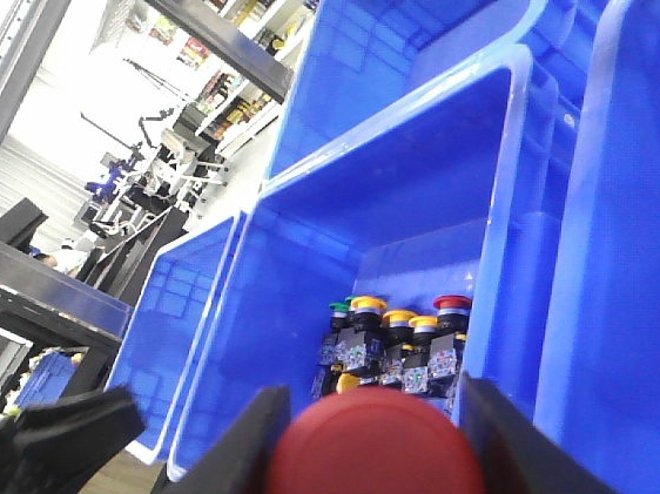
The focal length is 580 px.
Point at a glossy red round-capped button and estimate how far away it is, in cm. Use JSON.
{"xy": [374, 480], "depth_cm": 9.3}
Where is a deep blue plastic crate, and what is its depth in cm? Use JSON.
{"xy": [640, 396], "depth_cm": 26.3}
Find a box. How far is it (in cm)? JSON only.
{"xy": [165, 335], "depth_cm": 105.1}
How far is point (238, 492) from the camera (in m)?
0.077
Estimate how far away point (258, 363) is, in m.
0.661
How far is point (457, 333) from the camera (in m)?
0.517
